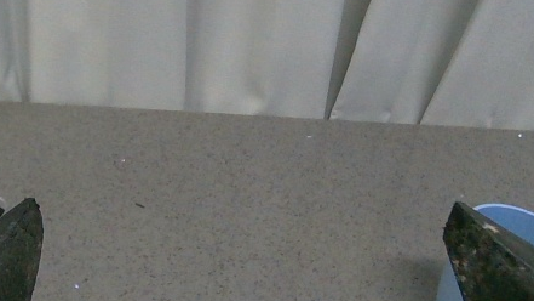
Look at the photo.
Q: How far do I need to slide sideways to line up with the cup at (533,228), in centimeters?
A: right by 24.1 cm
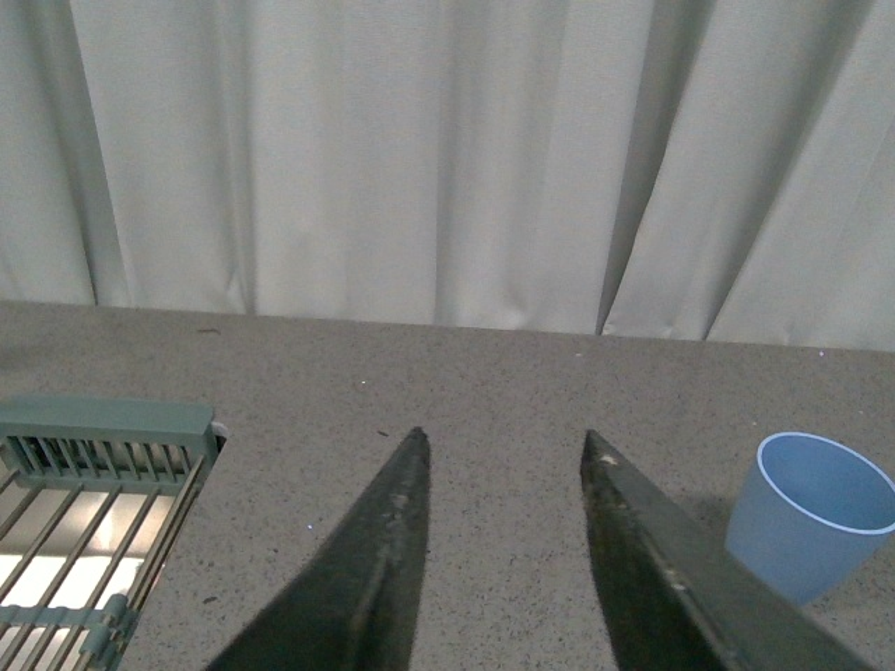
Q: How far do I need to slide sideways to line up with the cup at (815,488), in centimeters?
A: right by 23.6 cm
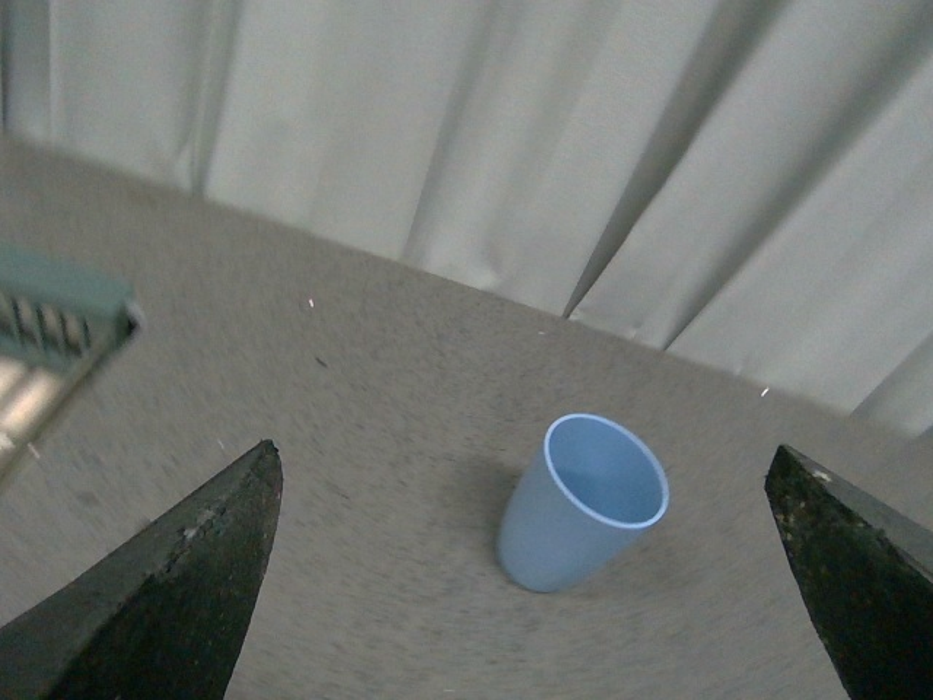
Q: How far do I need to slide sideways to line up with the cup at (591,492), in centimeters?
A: right by 7.3 cm
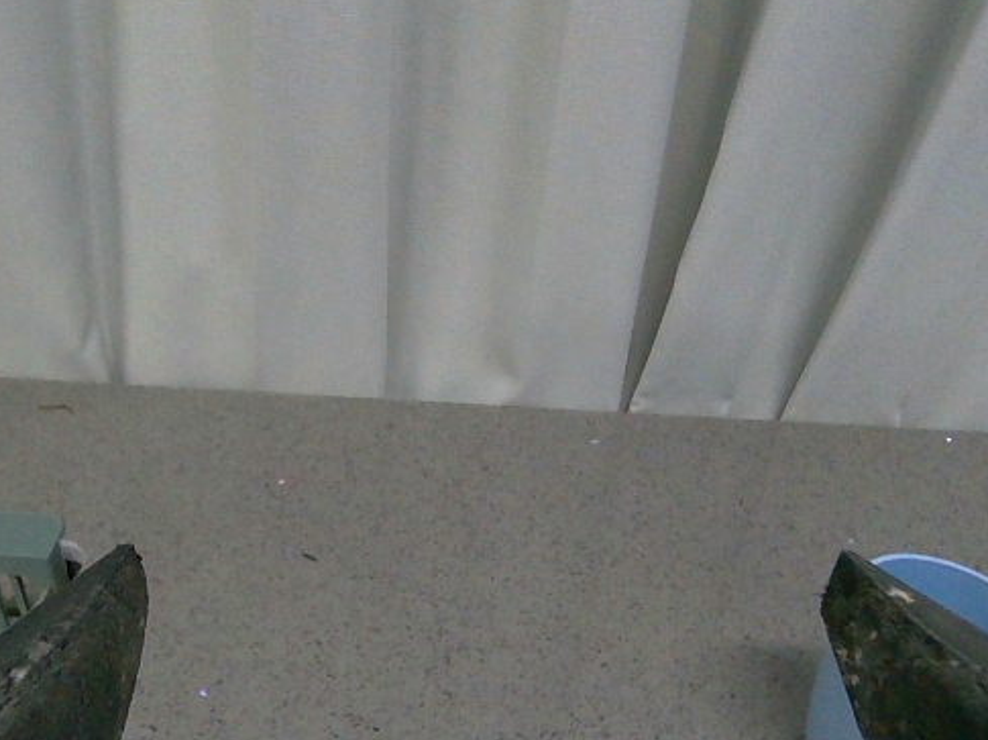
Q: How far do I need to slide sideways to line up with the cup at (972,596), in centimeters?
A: right by 24.1 cm
